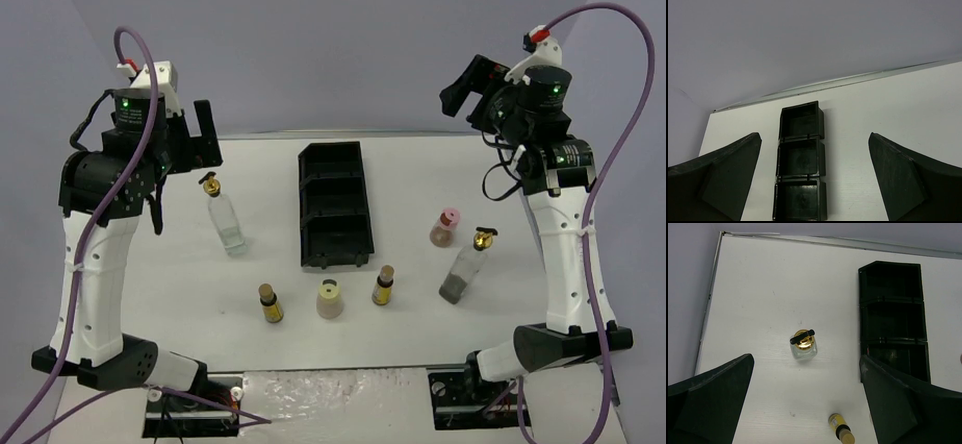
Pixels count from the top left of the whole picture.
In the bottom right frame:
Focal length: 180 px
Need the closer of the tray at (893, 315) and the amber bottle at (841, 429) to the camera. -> amber bottle
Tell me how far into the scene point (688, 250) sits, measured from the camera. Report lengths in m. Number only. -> 0.492
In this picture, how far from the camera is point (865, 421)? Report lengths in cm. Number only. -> 52.4
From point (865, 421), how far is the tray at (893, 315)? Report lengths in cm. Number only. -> 34.5
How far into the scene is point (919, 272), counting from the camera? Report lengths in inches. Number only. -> 21.3
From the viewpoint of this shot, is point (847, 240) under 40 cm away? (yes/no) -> No
